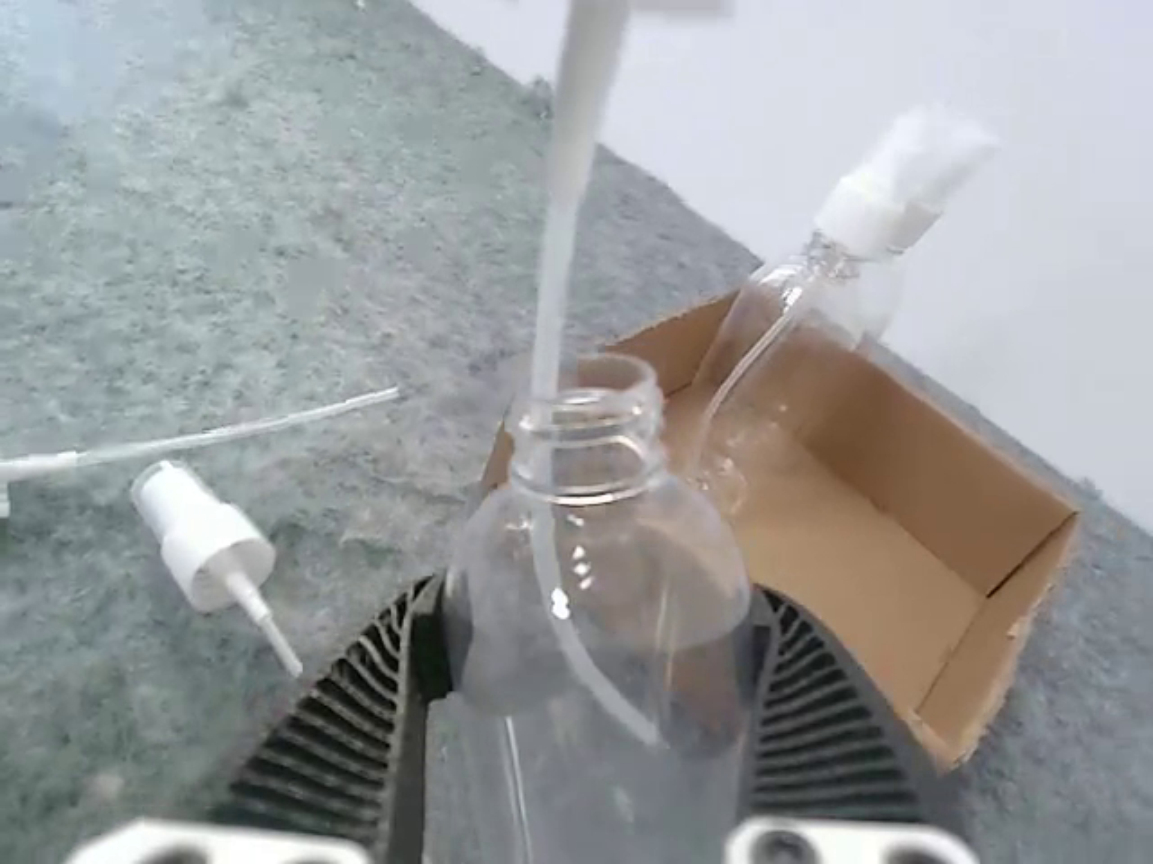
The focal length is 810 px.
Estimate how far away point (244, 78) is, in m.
0.42
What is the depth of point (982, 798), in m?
0.25
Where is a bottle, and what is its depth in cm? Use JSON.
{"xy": [599, 630], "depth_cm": 10.8}
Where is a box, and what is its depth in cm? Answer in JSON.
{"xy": [898, 530], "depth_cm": 33.0}
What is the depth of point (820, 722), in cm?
9.3
